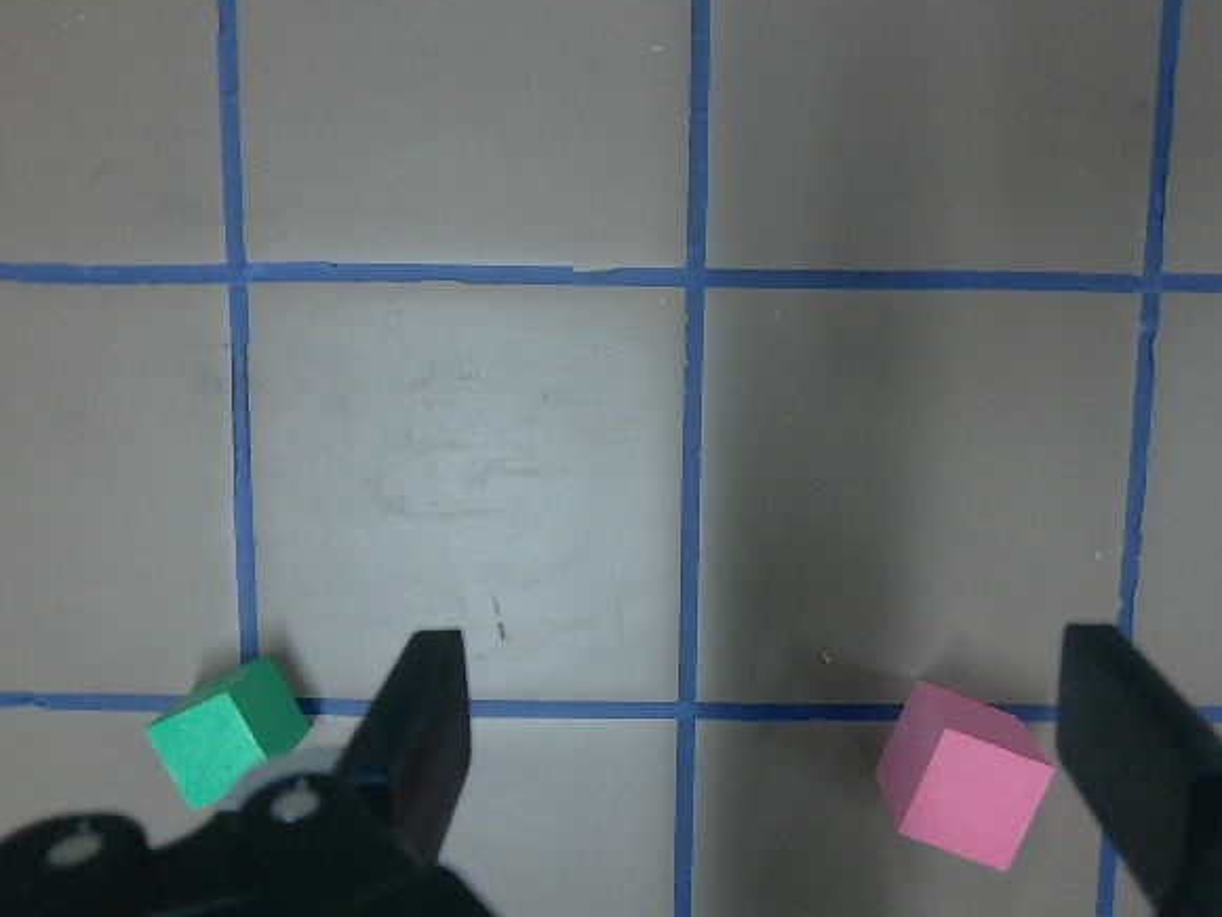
### Of the green cube near (241, 722) and the pink cube near (961, 770), how many sit further left in the photo than the pink cube near (961, 770): one or none?
A. one
B. none
A

### If the green cube near (241, 722) and the pink cube near (961, 770) exchange spots in this image, where does the pink cube near (961, 770) sit relative to the green cube near (241, 722), right or left?
A. right
B. left
B

